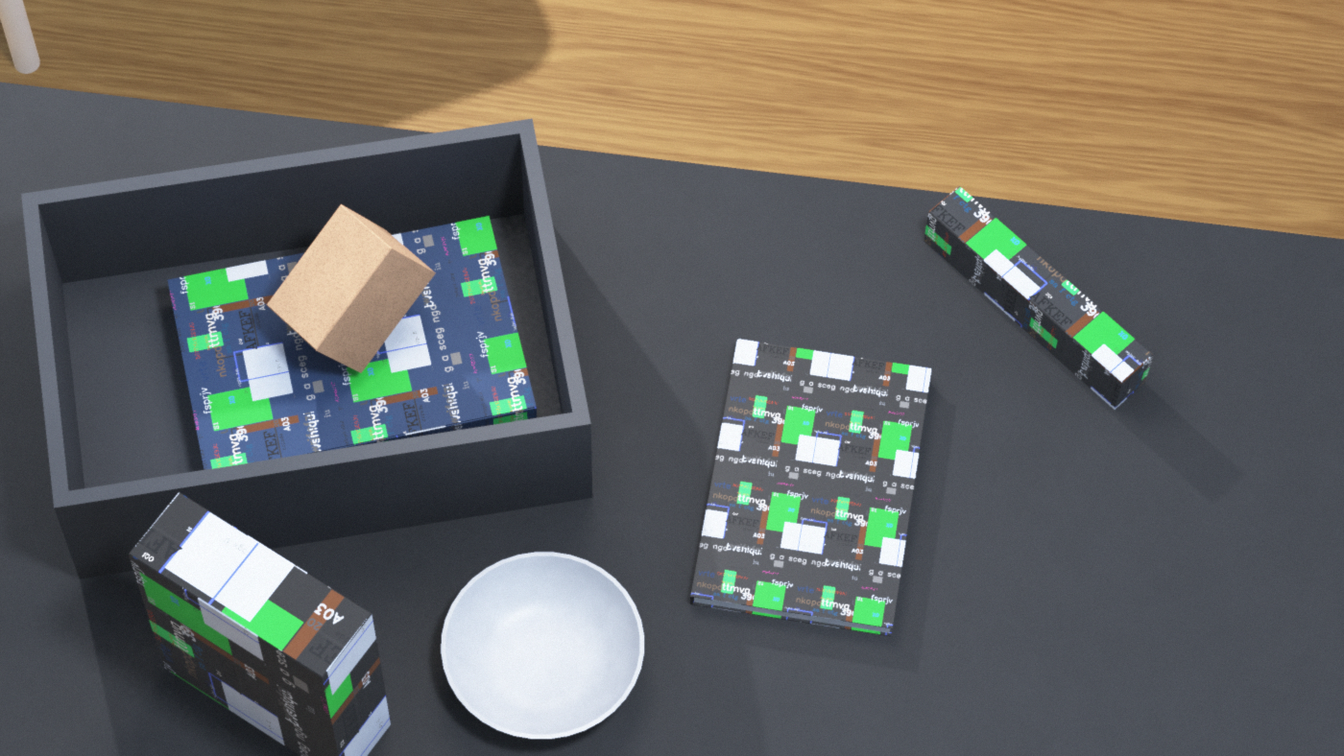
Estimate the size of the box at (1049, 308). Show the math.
True size ≈ 20.8 cm
Endpoints: (934, 207), (1139, 387)
Apparent size = √((1139 − 934)² + (387 − 207)²) = 273 px
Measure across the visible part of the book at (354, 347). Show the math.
True size ≈ 24.6 cm
Endpoints: (187, 381), (513, 316)
Apparent size = √((513 − 187)² + (381 − 316)²) = 332 px
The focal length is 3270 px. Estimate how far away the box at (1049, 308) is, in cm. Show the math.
Depth = focal length × true size / apparent size = 3270 × 20.8 / 273 = 249.1 cm
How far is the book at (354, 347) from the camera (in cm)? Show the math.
Depth = focal length × true size / apparent size = 3270 × 24.6 / 332 = 242.3 cm
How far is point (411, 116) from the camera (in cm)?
354.9
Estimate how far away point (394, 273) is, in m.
2.37
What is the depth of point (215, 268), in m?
2.51
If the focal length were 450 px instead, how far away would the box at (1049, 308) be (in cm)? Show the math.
Depth = focal length × true size / apparent size = 450 × 20.8 / 273 = 34.3 cm
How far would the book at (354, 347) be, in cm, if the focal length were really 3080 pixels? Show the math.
Depth = focal length × true size / apparent size = 3080 × 24.6 / 332 = 228.2 cm
